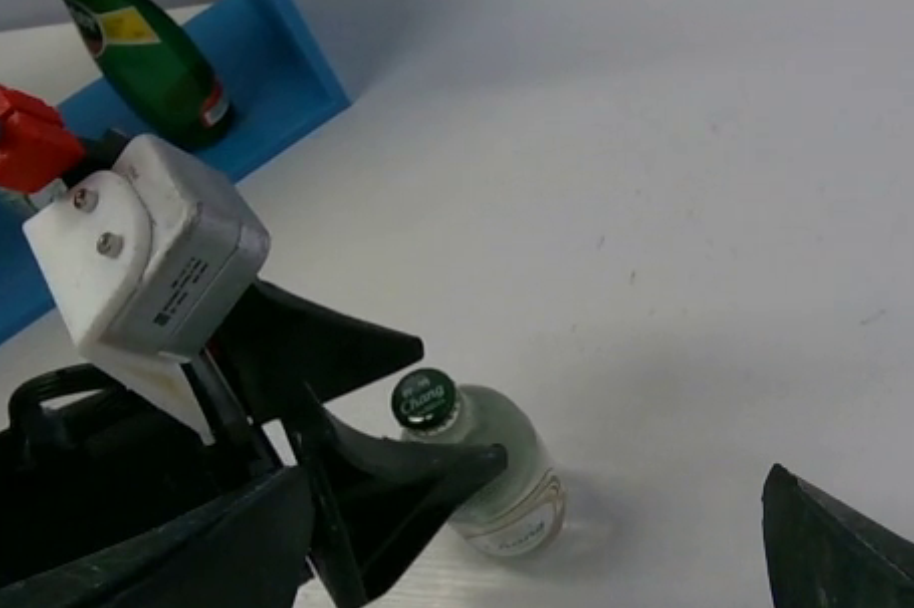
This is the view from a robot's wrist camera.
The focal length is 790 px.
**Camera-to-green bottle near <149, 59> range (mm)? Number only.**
550

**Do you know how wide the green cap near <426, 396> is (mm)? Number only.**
26

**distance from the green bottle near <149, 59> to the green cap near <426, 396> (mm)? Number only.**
411

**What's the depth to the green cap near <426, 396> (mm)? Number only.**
312

